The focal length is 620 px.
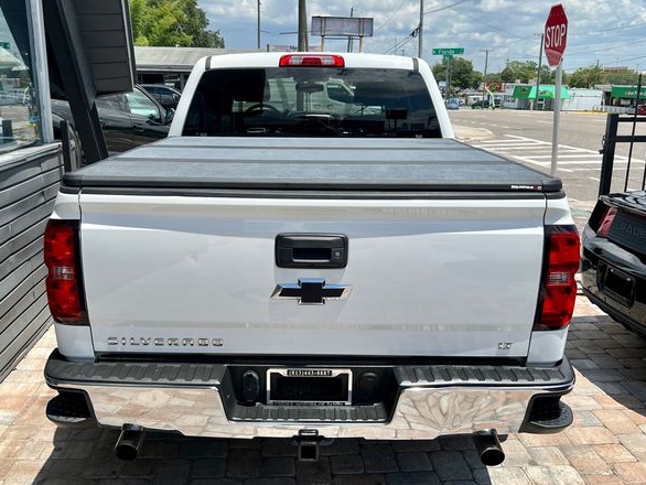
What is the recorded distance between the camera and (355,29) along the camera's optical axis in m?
48.3

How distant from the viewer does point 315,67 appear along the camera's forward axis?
452cm

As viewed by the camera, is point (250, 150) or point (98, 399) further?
point (250, 150)

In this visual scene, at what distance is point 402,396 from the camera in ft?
7.71

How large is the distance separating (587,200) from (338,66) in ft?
26.2

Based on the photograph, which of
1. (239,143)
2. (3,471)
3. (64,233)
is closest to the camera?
(64,233)

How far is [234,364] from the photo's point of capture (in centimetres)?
243

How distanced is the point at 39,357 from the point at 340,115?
9.18ft

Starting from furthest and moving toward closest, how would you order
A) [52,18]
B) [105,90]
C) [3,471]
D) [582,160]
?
[582,160] > [105,90] > [52,18] > [3,471]

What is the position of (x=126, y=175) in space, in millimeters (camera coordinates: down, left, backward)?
(-253, 747, -2342)

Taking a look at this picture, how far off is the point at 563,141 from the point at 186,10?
62.1m

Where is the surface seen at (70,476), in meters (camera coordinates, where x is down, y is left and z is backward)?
(1.17, 1.26, -3.07)

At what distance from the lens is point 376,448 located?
11.1 feet

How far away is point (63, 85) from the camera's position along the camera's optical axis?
688 centimetres

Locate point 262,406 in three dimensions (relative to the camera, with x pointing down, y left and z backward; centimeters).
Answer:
(65, 24, -245)

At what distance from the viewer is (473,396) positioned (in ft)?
7.78

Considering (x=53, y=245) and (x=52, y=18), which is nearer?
(x=53, y=245)

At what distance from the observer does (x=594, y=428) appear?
3657 mm

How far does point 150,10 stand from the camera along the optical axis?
55.5 metres

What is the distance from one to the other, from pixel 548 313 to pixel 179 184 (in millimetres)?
1483

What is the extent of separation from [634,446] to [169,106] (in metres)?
17.9

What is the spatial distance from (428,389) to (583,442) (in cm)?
167

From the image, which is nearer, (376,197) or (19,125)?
(376,197)
